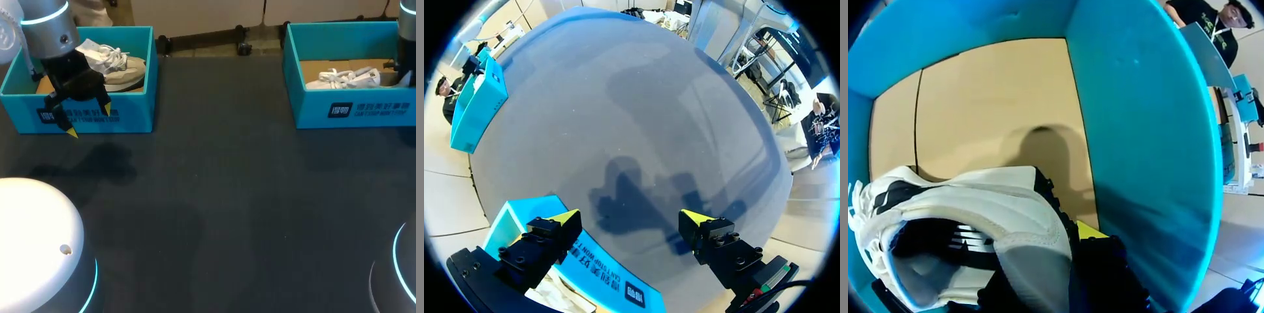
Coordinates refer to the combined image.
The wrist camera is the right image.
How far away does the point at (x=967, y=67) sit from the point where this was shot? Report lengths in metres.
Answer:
0.151 metres
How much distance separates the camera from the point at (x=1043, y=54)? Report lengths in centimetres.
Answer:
16.7 centimetres
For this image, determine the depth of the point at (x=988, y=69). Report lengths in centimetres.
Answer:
15.6 centimetres
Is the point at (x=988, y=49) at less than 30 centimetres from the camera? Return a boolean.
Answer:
true
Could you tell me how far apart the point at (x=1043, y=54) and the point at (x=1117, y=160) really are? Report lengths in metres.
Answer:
0.154 metres
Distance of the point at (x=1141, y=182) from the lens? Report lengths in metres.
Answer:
0.089 metres
